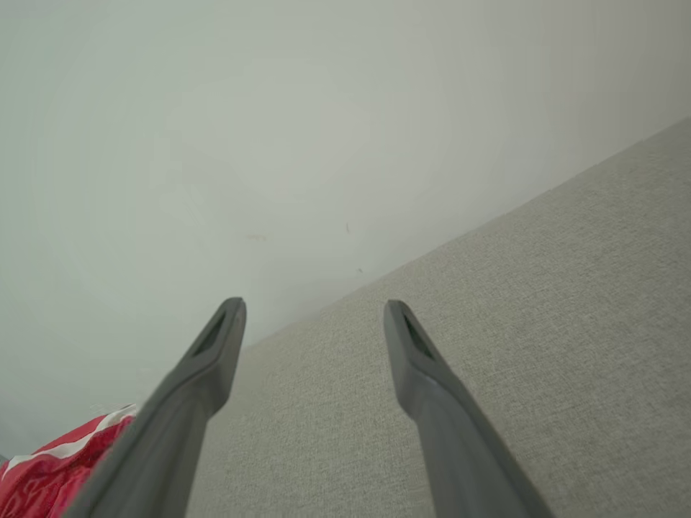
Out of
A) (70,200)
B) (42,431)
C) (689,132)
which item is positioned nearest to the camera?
(689,132)

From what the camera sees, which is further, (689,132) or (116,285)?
(116,285)

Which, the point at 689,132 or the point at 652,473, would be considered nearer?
the point at 652,473

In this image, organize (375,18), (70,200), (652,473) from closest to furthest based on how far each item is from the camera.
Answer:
(652,473), (375,18), (70,200)

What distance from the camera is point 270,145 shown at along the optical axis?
0.600 m

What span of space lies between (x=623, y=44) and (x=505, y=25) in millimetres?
182

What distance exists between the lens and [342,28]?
0.523m

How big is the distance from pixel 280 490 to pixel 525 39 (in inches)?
25.40

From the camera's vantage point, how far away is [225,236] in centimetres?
67.7

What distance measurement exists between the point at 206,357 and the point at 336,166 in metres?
0.567

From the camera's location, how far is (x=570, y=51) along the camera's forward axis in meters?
0.537

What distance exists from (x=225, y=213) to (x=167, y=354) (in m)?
0.409

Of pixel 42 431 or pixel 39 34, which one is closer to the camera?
pixel 39 34

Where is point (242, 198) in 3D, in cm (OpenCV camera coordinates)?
(-19.2, -11.1, 64.3)

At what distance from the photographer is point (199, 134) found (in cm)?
59.2

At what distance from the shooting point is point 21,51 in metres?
0.527

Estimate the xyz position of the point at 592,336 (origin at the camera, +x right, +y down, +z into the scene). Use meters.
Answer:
(0.145, 0.046, 0.216)

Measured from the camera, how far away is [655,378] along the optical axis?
18.0 cm

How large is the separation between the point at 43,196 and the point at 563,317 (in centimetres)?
85.4

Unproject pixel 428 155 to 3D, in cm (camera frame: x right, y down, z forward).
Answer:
(13.9, -17.4, 60.9)

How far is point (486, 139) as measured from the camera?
0.597 meters

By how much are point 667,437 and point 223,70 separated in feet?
2.106

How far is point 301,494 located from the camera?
9.05 inches
